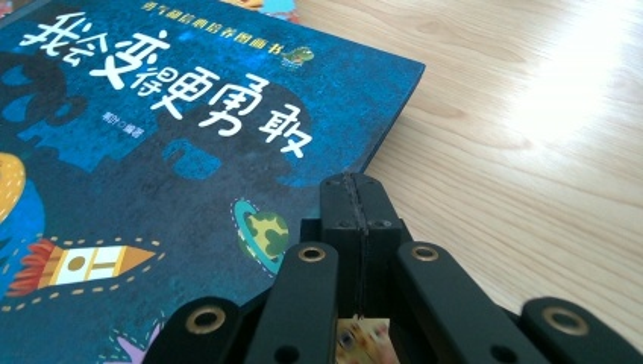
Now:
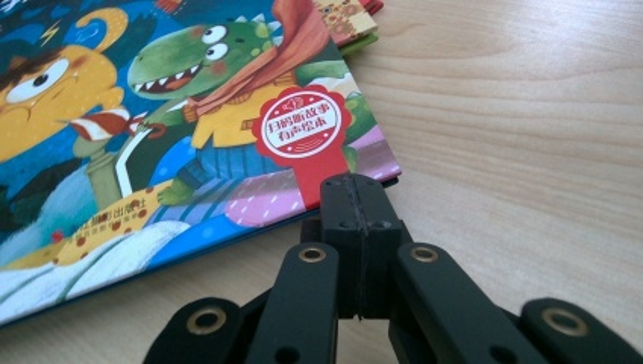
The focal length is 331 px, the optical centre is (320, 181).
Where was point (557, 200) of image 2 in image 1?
out of view
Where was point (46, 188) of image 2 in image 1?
out of view
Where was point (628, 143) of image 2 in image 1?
out of view
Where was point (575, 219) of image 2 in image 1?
out of view
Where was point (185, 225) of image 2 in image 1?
out of view
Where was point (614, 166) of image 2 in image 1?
out of view
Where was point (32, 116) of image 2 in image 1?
out of view
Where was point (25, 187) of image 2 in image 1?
out of view
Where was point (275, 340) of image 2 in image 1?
on the gripper
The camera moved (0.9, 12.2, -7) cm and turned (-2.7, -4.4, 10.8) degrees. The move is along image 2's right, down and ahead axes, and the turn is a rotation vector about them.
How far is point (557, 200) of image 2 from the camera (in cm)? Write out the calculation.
Same point in image 1: out of view, so can't triangulate
Depth by eye ~ 11.9 cm
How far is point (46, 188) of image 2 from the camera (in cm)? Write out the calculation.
Same point in image 1: out of view, so can't triangulate
Depth by eye ~ 13.4 cm
